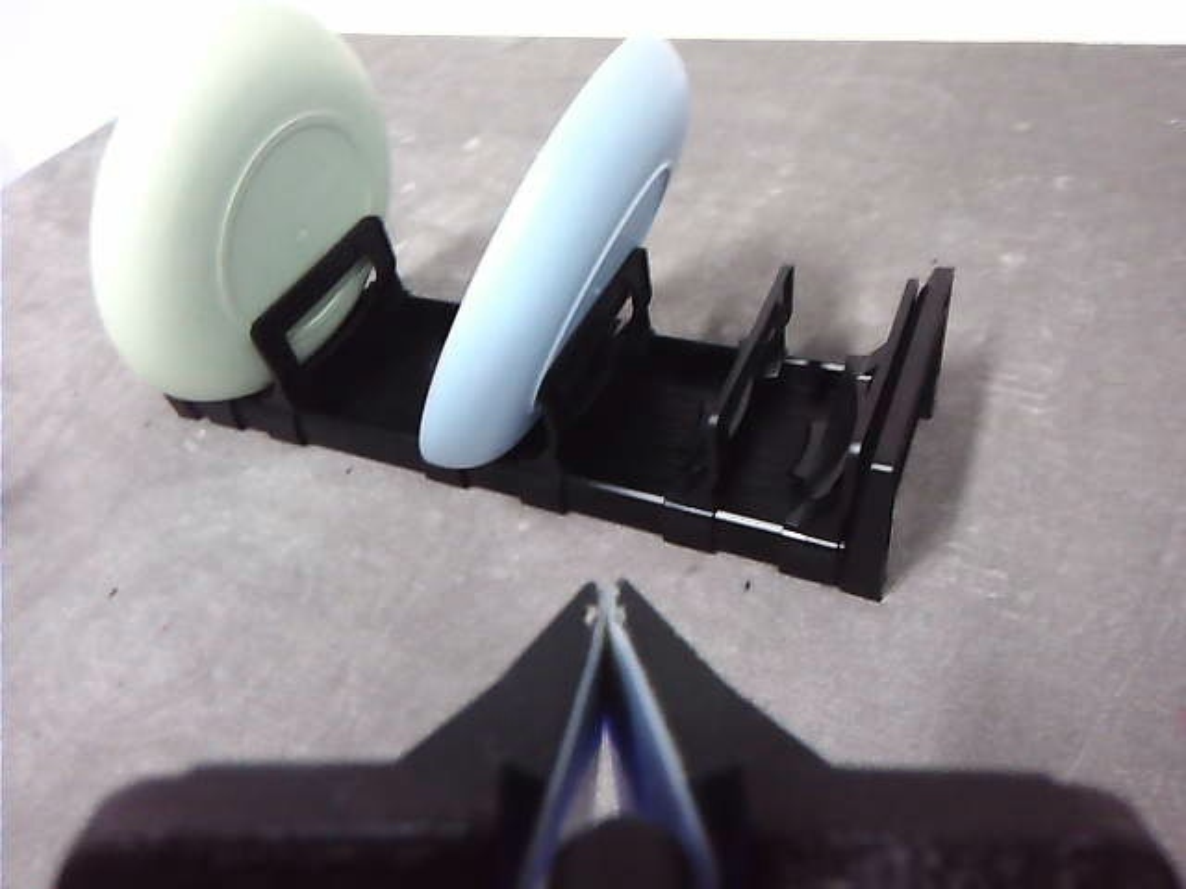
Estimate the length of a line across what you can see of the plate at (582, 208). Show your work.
Physical span ≈ 17.8 cm
Edge pixels: (436, 464), (674, 51)
Apparent span = √((674 − 436)² + (464 − 51)²) = 477 px
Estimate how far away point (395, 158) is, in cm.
67.2
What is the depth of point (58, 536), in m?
0.43
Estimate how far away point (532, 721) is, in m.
0.09
